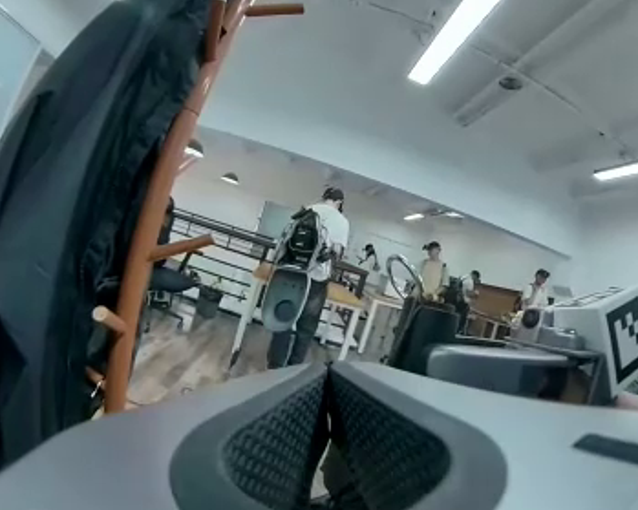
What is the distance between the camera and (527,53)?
1.862 m

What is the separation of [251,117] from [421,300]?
3.506m

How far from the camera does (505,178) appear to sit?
3421mm

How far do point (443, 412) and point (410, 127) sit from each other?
147.99 inches

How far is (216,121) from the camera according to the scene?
308.7 centimetres

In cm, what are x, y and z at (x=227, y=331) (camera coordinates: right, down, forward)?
(-95.6, 81.8, 280.6)

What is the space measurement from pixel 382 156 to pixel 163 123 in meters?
3.317

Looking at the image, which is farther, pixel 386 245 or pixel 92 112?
pixel 386 245

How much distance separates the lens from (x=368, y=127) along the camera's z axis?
3.191 m

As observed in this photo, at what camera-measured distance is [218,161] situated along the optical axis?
4288 mm

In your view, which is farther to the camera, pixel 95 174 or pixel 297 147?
pixel 297 147

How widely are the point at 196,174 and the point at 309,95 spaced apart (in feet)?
7.838

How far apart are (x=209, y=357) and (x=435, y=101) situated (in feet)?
12.910

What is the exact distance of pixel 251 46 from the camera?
289.7cm

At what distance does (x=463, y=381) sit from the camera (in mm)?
148

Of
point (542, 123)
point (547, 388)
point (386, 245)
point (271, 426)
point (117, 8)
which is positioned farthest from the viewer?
point (386, 245)

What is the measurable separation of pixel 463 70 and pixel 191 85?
346.9cm

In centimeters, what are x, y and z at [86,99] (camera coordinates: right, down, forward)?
(-23.3, -14.9, 20.1)

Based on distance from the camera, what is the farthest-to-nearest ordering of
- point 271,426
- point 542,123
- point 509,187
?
1. point 509,187
2. point 542,123
3. point 271,426

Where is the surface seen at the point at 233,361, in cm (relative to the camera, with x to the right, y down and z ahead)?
(-70.1, 88.0, 217.0)

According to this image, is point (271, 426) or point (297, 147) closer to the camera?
point (271, 426)

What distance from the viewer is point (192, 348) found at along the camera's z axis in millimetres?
2166

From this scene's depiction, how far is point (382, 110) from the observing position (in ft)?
10.362
